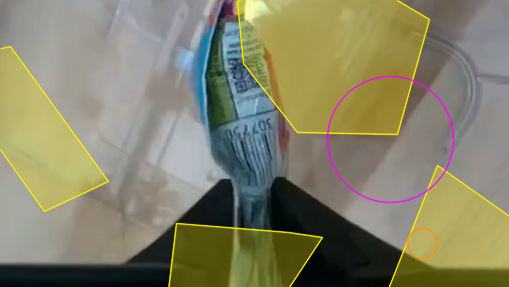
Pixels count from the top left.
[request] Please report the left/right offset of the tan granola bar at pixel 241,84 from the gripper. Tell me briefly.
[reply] Should be 0.5 cm to the left.
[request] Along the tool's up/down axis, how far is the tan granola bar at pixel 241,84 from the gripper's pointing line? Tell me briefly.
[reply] 3.4 cm up in the wrist view.
